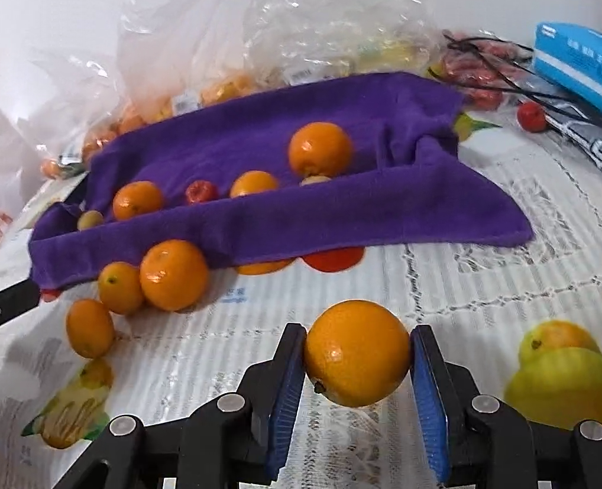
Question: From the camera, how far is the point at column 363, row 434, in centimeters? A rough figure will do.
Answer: about 12 centimeters

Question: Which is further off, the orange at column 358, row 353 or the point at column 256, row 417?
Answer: the orange at column 358, row 353

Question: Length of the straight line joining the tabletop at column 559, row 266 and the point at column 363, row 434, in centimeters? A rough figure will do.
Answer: about 13 centimeters

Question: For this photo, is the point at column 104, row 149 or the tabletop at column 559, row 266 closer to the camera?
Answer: the tabletop at column 559, row 266

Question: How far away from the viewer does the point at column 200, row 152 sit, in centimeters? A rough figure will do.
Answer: about 36 centimeters

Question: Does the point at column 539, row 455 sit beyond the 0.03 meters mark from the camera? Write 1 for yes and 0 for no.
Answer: 1

